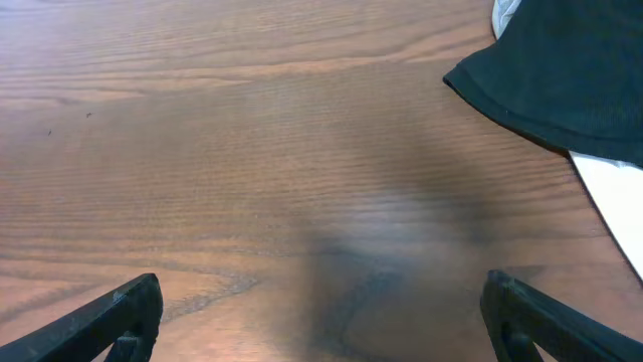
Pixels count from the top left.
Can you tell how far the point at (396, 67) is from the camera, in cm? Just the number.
27.9
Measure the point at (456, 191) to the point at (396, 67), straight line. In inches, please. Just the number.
5.0
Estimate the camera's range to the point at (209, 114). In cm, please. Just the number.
28.4
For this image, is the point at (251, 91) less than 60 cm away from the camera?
yes
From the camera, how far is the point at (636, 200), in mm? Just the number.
175
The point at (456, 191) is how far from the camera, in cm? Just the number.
21.0
